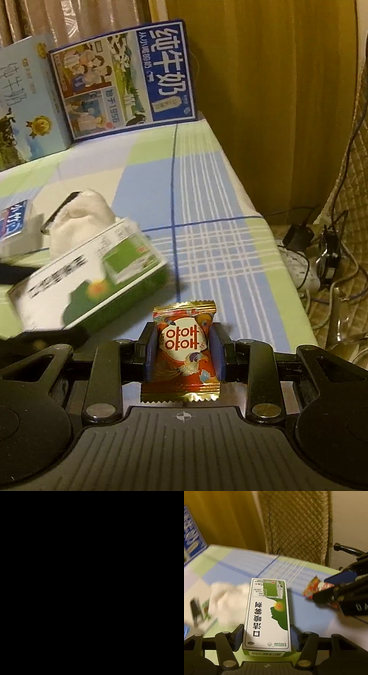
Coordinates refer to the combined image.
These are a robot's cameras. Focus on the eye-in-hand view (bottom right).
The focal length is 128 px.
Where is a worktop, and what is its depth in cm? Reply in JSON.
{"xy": [229, 567], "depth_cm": 33.4}
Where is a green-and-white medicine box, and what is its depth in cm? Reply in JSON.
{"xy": [268, 613], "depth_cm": 15.1}
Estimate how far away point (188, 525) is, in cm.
38.2
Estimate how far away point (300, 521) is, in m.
0.576
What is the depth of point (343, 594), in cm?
10.0
